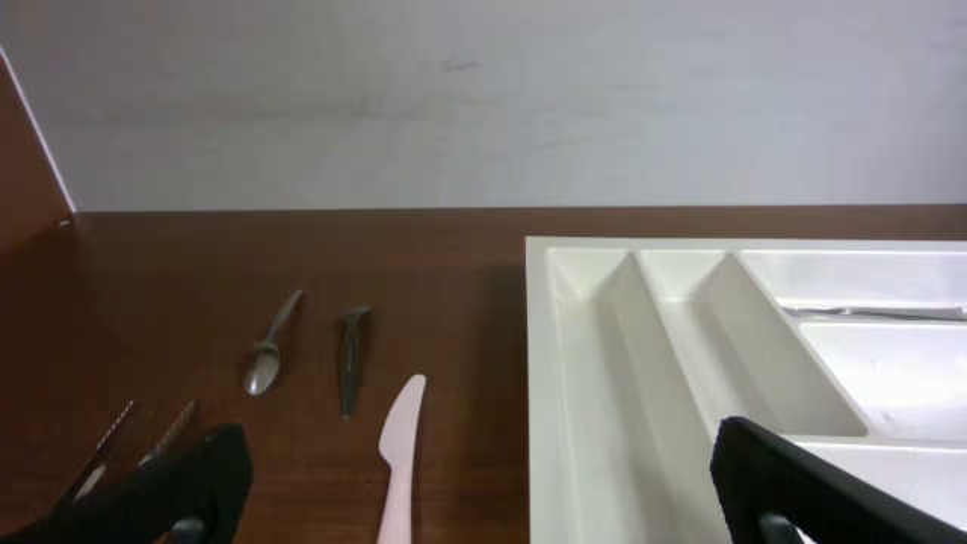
<question>Give the straight-line distance between the shiny metal spoon at pixel (263, 369) and the tool tip.</question>
<answer>I estimate 30.8 cm.</answer>
<question>In which lateral direction, left or right, does the white knife sit relative to the gripper?</question>
<answer>Left, judging by the image.</answer>
<question>How far into the scene is the white knife, counting from the camera?</question>
<answer>Estimated at 30.5 cm.</answer>
